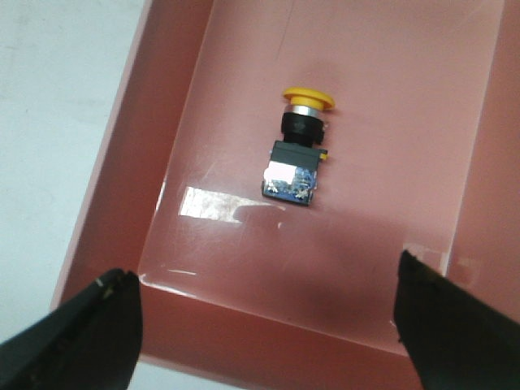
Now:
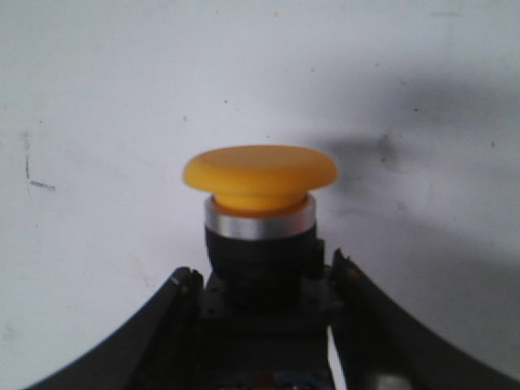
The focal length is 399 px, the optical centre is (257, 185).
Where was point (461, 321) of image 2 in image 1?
out of view
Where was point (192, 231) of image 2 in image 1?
out of view
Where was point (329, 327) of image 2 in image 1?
on the gripper
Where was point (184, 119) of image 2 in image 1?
out of view
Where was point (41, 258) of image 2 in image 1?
out of view
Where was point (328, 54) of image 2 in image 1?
out of view
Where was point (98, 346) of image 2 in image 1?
on the gripper
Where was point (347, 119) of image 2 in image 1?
out of view
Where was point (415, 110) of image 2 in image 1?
out of view
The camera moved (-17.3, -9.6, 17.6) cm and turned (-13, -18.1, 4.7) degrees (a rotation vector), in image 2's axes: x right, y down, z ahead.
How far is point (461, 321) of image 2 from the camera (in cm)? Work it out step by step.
Match in image 1: out of view, so can't triangulate
Estimated depth ≈ 16.4 cm
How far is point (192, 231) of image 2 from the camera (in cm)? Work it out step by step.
Match in image 1: out of view, so can't triangulate
Estimated depth ≈ 19.4 cm
